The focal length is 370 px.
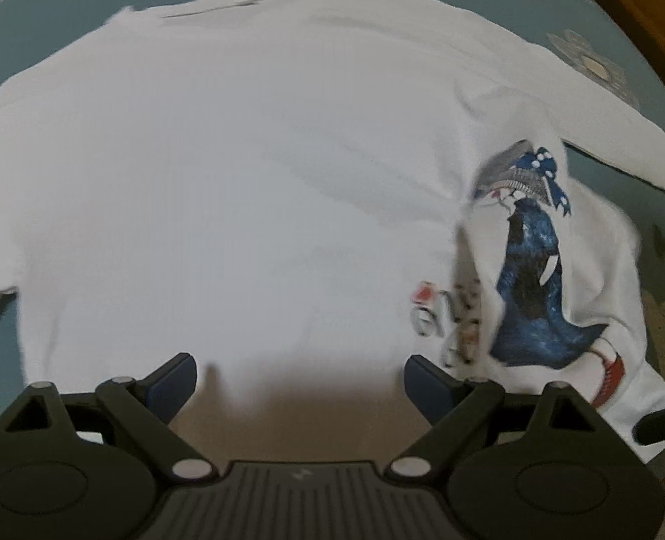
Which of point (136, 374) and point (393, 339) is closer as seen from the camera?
point (136, 374)

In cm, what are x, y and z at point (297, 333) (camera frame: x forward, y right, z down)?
(19.5, -1.8, 3.3)

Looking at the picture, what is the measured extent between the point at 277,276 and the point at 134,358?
3.54 inches

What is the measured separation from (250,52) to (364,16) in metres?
0.12

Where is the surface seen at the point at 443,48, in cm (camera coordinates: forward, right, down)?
(29.0, 10.6, -20.2)

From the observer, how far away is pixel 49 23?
23.0 cm

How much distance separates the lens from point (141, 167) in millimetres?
205

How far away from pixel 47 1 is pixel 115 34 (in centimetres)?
16.5

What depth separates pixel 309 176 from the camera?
224mm

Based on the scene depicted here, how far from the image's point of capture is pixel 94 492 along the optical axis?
0.05 metres

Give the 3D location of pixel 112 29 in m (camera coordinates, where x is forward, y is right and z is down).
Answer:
(0.233, -0.186, -0.211)

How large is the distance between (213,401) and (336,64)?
0.816 feet

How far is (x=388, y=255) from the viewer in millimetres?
216

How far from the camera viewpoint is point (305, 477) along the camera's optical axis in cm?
5.9

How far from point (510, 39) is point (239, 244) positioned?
0.37m

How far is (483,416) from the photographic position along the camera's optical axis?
0.08 m

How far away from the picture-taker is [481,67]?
291mm

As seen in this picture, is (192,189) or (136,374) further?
(192,189)

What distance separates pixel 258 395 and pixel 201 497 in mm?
132

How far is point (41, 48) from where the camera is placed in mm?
220

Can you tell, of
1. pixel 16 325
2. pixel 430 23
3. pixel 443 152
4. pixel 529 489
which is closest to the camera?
pixel 529 489

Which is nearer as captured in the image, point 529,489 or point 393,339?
point 529,489

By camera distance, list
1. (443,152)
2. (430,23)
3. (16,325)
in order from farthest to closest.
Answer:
1. (430,23)
2. (443,152)
3. (16,325)
